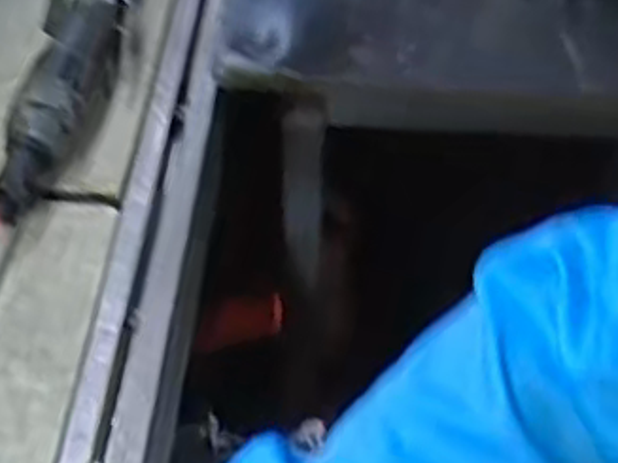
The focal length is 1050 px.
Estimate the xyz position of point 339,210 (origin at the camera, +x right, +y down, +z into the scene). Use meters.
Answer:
(0.031, -0.021, 1.068)

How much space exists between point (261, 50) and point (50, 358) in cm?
24.3

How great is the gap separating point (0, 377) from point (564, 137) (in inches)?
15.32

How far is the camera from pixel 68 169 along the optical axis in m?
0.603

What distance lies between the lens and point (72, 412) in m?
0.510

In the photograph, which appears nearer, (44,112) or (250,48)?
(44,112)

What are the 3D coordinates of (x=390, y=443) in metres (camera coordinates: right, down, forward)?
(0.028, 0.072, 0.360)

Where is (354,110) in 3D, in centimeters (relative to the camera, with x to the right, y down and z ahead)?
(2.9, -7.8, 67.1)

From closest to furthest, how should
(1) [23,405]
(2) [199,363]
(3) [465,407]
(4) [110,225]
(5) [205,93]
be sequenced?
(3) [465,407] → (1) [23,405] → (4) [110,225] → (5) [205,93] → (2) [199,363]

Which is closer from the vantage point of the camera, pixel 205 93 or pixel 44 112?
pixel 44 112

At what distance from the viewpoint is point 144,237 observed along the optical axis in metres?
0.586

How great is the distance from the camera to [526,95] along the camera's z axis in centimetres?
64.1

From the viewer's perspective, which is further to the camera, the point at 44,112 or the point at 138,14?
the point at 138,14

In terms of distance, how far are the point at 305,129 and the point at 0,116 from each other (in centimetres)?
19.4

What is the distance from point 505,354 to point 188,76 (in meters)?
0.367

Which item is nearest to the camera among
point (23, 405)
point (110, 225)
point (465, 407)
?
point (465, 407)

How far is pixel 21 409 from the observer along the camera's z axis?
0.509m

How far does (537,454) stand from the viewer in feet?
1.185

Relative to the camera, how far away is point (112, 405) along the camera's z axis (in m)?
0.522

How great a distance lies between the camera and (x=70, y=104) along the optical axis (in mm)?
601

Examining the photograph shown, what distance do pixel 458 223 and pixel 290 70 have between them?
478mm

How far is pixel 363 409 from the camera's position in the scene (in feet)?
1.274

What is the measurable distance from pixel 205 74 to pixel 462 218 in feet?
1.557
